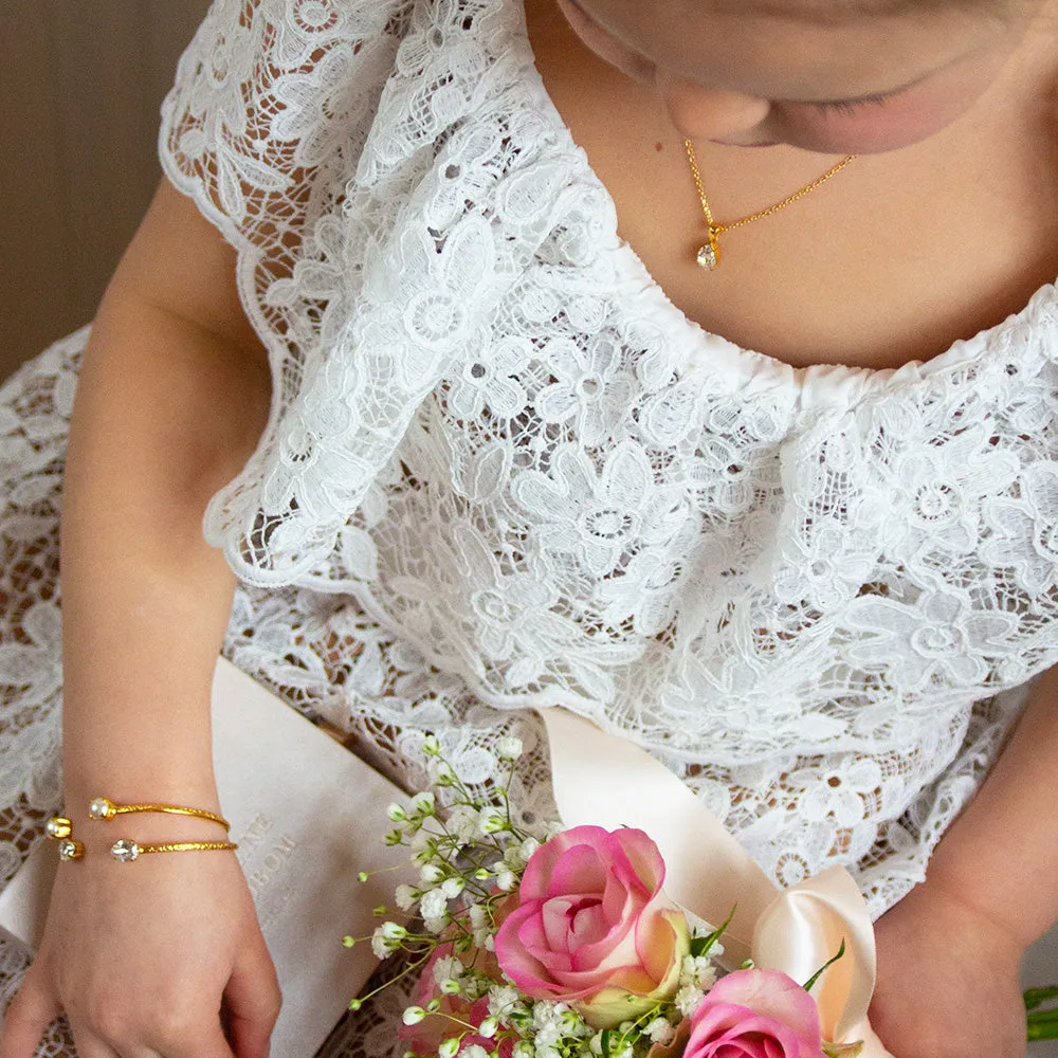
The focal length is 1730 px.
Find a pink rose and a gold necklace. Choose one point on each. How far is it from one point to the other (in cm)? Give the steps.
Pink rose: at (596, 926), depth ≈ 45.1 cm
Gold necklace: at (717, 229), depth ≈ 50.2 cm
Difference in the image plane ≈ 19.4 cm
Depth difference = 50.2 − 45.1 = 5.1 cm
Distance = √(difference in the image plane² + depth difference²) = √(19.4² + 5.1²) = 20.1 cm
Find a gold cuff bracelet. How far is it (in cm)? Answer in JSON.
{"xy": [177, 809], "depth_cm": 55.0}
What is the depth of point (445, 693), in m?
0.594
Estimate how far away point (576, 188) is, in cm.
48.8
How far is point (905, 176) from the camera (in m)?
0.484
